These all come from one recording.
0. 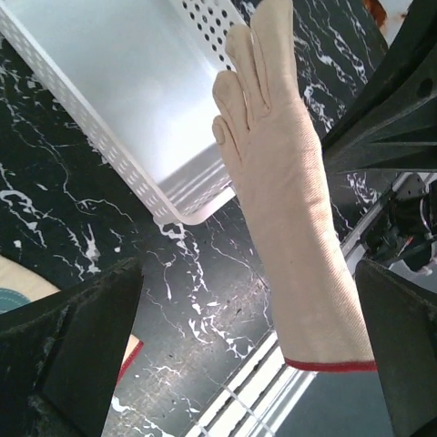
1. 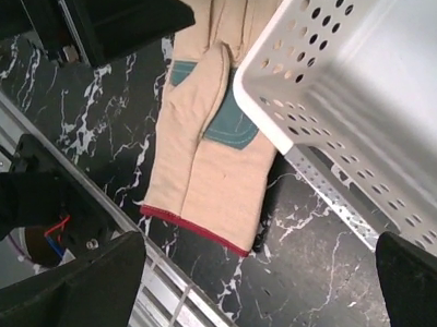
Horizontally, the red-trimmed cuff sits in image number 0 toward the right.
